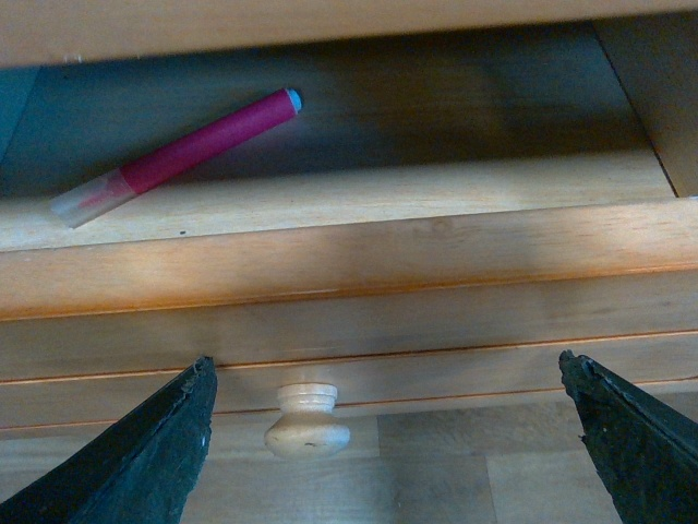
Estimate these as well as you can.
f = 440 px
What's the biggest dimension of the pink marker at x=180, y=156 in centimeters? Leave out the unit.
12.5
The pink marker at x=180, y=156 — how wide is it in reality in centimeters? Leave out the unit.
1.5
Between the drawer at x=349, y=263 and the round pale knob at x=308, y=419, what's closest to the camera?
drawer
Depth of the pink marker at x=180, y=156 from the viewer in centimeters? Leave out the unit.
20.4
